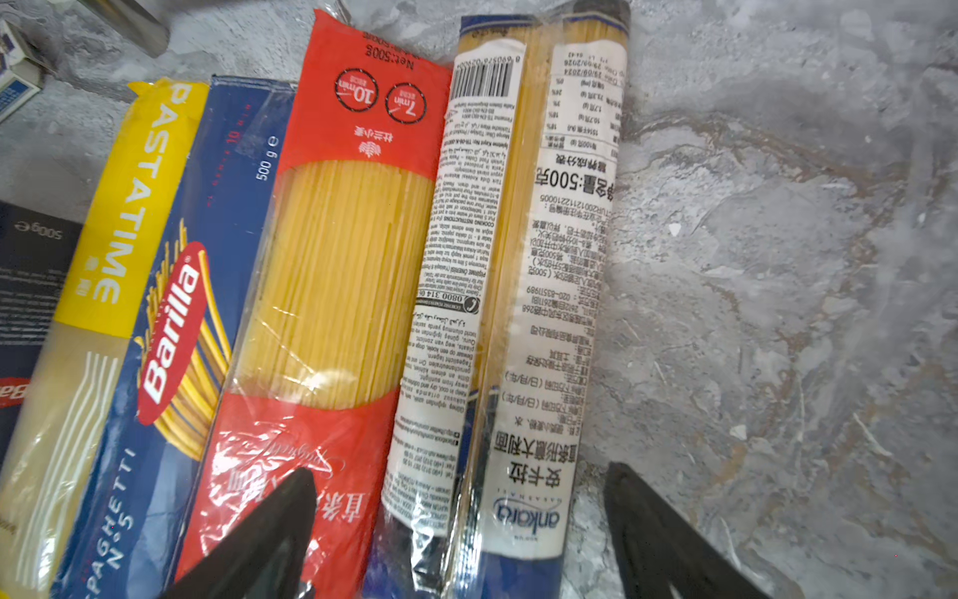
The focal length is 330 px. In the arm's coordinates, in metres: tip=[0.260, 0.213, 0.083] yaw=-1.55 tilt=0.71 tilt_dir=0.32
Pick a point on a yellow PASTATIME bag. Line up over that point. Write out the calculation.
Yellow PASTATIME bag: at (101, 344)
Going straight down, the gripper lands at: (476, 449)
Offset right in the picture ≈ -0.207 m
Offset up in the picture ≈ 0.042 m
Picture right, in the arm's axes = (cos(yaw), sin(yaw)) = (cos(-1.55), sin(-1.55)) = (0.021, -1.000)
Picture up, in the arm's axes = (-sin(yaw), cos(yaw)) = (1.000, 0.021)
Move = offset right * picture right + offset up * picture up = -0.207 * (0.021, -1.000) + 0.042 * (1.000, 0.021) = (0.038, 0.208) m
Target = tip + move = (0.260, 0.213) + (0.038, 0.208) = (0.298, 0.421) m
Length of the move = sqrt(0.038^2 + 0.208^2) = 0.211 m
Already lined up (within 0.02 m)? 0.211 >= 0.02, so no
